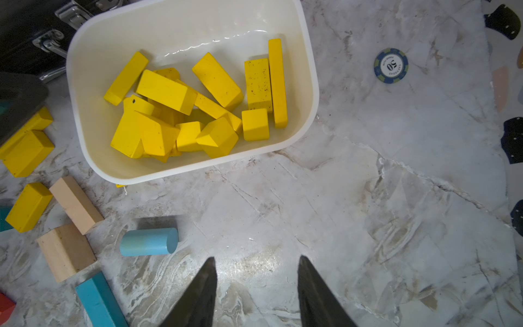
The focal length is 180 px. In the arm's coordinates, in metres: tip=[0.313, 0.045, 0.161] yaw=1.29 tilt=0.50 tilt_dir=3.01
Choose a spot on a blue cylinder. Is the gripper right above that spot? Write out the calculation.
Blue cylinder: at (142, 242)
Going straight down, the gripper lands at: (267, 207)
Gap right in the image ~ -0.152 m
Gap up in the image ~ -0.037 m
Image right, in the arm's axes = (cos(yaw), sin(yaw)) = (cos(1.29), sin(1.29)) = (0.277, 0.961)
Image up, in the arm's axes = (-sin(yaw), cos(yaw)) = (-0.961, 0.277)
Move = gap right * image right + gap up * image up = -0.152 * (0.277, 0.961) + (-0.037) * (-0.961, 0.277) = (-0.007, -0.156) m
Goal = tip + move = (0.313, 0.045) + (-0.007, -0.156) = (0.306, -0.111) m
Distance to move = sqrt((-0.007)**2 + (-0.156)**2) = 0.156 m
Lined up (within 0.02 m)? 0.156 >= 0.02, so no
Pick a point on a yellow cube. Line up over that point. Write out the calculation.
Yellow cube: at (213, 76)
Going straight down, the gripper lands at: (267, 207)
Gap right in the image ~ -0.062 m
Gap up in the image ~ 0.147 m
Image right, in the arm's axes = (cos(yaw), sin(yaw)) = (cos(1.29), sin(1.29)) = (0.277, 0.961)
Image up, in the arm's axes = (-sin(yaw), cos(yaw)) = (-0.961, 0.277)
Move = gap right * image right + gap up * image up = -0.062 * (0.277, 0.961) + 0.147 * (-0.961, 0.277) = (-0.158, -0.019) m
Goal = tip + move = (0.313, 0.045) + (-0.158, -0.019) = (0.155, 0.026) m
Distance to move = sqrt((-0.158)**2 + (-0.019)**2) = 0.159 m
Lined up already (within 0.02 m)? 0.159 >= 0.02, so no
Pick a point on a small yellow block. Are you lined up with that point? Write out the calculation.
Small yellow block: at (122, 84)
Going straight down, the gripper lands at: (267, 207)
Gap right in the image ~ -0.168 m
Gap up in the image ~ 0.137 m
Image right, in the arm's axes = (cos(yaw), sin(yaw)) = (cos(1.29), sin(1.29)) = (0.277, 0.961)
Image up, in the arm's axes = (-sin(yaw), cos(yaw)) = (-0.961, 0.277)
Move = gap right * image right + gap up * image up = -0.168 * (0.277, 0.961) + 0.137 * (-0.961, 0.277) = (-0.178, -0.123) m
Goal = tip + move = (0.313, 0.045) + (-0.178, -0.123) = (0.135, -0.078) m
Distance to move = sqrt((-0.178)**2 + (-0.123)**2) = 0.216 m
Lined up (within 0.02 m)? 0.216 >= 0.02, so no
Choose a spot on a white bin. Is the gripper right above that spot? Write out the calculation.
White bin: at (175, 30)
Going straight down, the gripper lands at: (267, 207)
Gap right in the image ~ -0.108 m
Gap up in the image ~ 0.198 m
Image right, in the arm's axes = (cos(yaw), sin(yaw)) = (cos(1.29), sin(1.29)) = (0.277, 0.961)
Image up, in the arm's axes = (-sin(yaw), cos(yaw)) = (-0.961, 0.277)
Move = gap right * image right + gap up * image up = -0.108 * (0.277, 0.961) + 0.198 * (-0.961, 0.277) = (-0.220, -0.049) m
Goal = tip + move = (0.313, 0.045) + (-0.220, -0.049) = (0.093, -0.004) m
Distance to move = sqrt((-0.220)**2 + (-0.049)**2) = 0.225 m
Lined up (within 0.02 m)? 0.225 >= 0.02, so no
